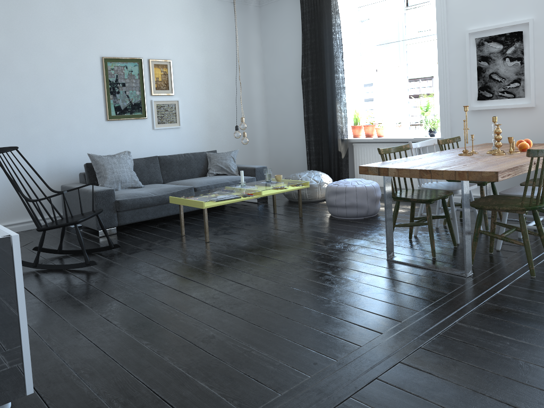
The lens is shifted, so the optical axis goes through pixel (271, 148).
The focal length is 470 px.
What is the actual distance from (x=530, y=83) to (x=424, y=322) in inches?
133

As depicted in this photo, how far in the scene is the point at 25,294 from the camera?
324cm

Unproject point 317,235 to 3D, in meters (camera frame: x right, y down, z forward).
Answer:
(0.43, 0.81, 4.38)

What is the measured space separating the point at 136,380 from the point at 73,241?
2986 millimetres

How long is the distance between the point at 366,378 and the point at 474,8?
4.47 m

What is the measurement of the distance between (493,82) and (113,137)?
4605 millimetres

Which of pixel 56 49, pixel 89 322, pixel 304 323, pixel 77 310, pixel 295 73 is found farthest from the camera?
pixel 295 73

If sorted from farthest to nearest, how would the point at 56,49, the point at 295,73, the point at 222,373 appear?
the point at 295,73, the point at 56,49, the point at 222,373

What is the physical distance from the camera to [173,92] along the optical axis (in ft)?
21.8

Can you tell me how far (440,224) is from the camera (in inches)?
177

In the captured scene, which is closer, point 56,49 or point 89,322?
point 89,322

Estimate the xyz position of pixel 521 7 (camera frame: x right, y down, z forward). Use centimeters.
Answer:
(256, -144, 481)

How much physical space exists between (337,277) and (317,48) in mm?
4203

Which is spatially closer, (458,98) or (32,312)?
(32,312)

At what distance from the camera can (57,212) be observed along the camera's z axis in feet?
13.6

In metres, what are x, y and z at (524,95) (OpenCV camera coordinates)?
(2.62, -0.55, 4.85)

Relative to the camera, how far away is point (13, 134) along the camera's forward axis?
208 inches

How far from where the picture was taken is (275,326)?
2.49 metres

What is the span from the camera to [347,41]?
6.86 m

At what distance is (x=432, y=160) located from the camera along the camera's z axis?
3.65 metres

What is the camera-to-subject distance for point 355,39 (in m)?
6.96

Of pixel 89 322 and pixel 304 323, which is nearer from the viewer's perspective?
pixel 304 323

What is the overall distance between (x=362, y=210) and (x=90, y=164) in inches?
125
